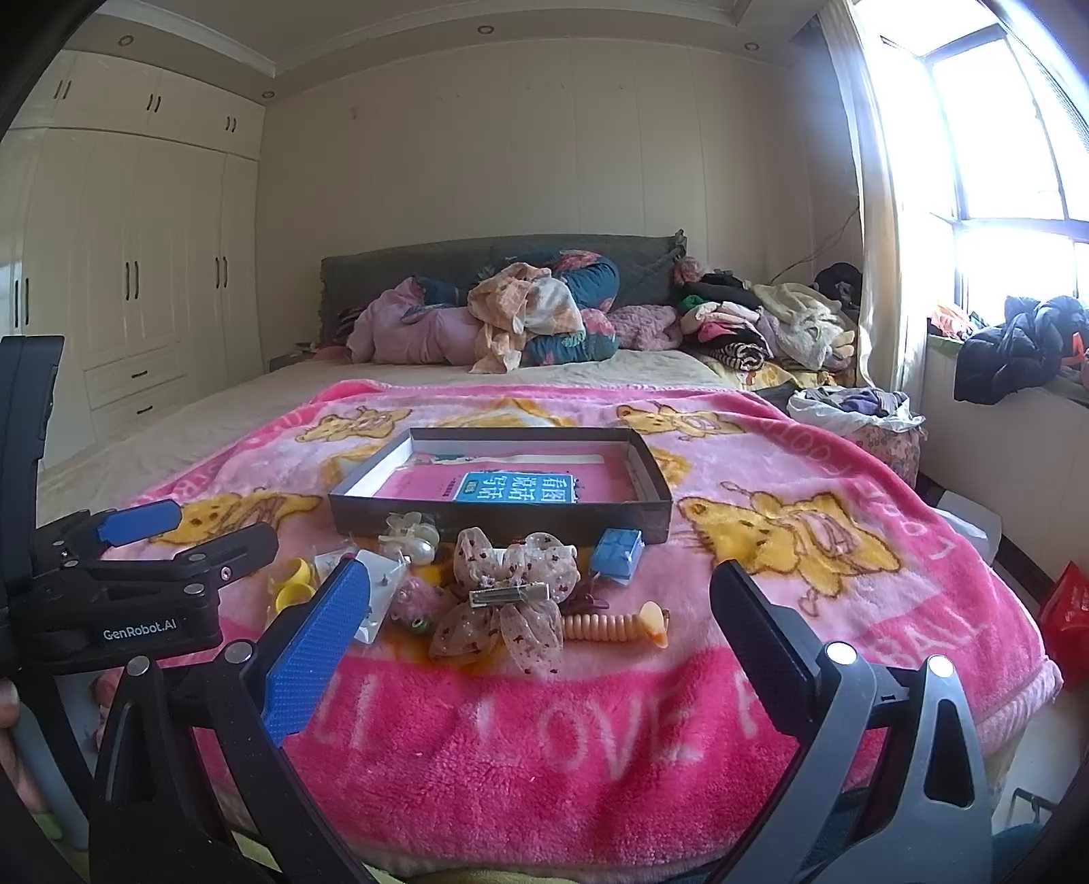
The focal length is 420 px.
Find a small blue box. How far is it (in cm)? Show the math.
Position in the image: (618, 553)
Endpoints: (598, 544), (639, 560)
Apparent size = √((639 - 598)² + (560 - 544)²) = 44 px
True size ≈ 3.3 cm
Distance from the camera = focal length · true size / apparent size = 420 · 3.3 / 44 = 31.5 cm
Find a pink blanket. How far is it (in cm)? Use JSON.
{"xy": [633, 762], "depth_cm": 16.3}
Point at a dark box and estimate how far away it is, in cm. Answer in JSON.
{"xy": [576, 523], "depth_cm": 33.4}
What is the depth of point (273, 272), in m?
2.402
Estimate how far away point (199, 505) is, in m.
0.386
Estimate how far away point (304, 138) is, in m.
2.057
